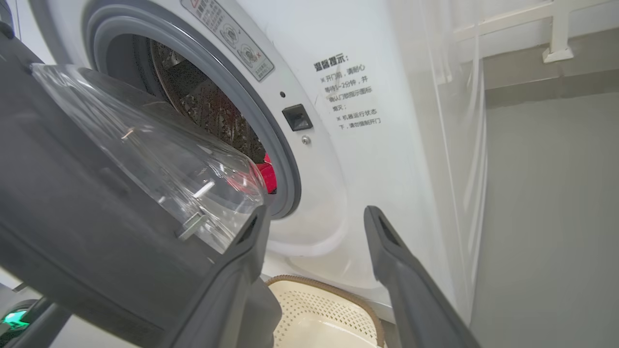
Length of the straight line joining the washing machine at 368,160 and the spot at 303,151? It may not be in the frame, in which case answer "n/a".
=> 7.4 cm
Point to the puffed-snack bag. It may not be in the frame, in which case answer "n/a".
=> n/a
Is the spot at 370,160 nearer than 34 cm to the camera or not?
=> Yes
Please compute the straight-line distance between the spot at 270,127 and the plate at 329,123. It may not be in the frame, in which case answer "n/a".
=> n/a
